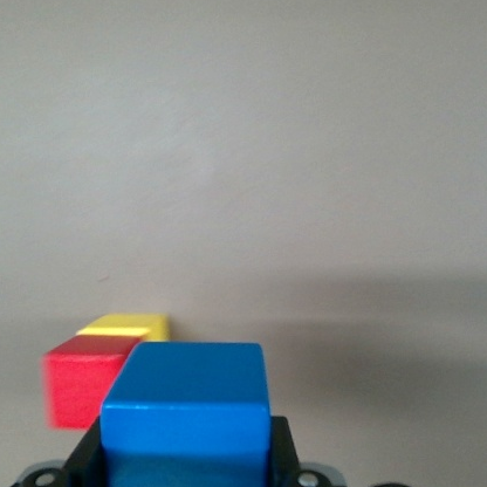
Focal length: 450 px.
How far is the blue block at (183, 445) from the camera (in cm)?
13.5
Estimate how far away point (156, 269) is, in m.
0.35
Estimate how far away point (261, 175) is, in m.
0.33
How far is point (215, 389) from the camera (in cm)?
13.9
